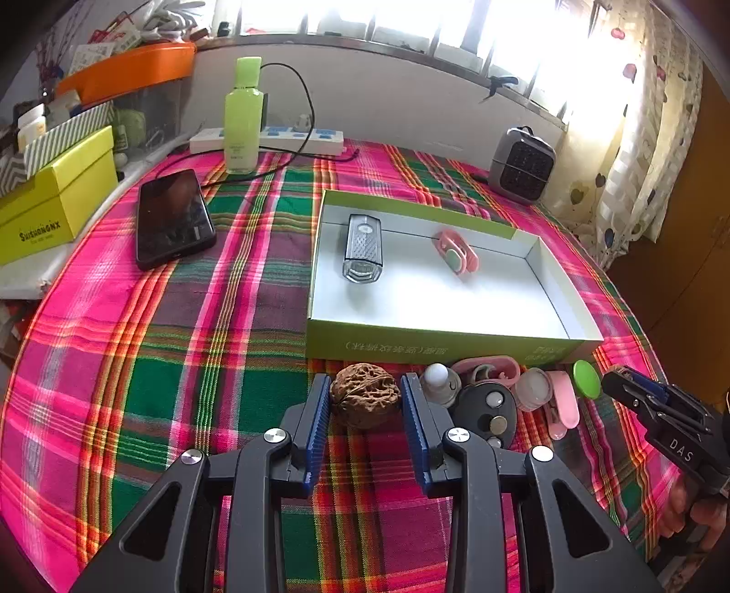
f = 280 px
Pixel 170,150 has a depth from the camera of 35.2 centimeters.
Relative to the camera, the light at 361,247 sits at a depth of 19.7 centimeters.
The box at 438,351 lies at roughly 15.7 centimeters from the camera.
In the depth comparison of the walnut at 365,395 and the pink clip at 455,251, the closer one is the walnut.
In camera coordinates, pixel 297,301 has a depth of 18.5 centimeters.
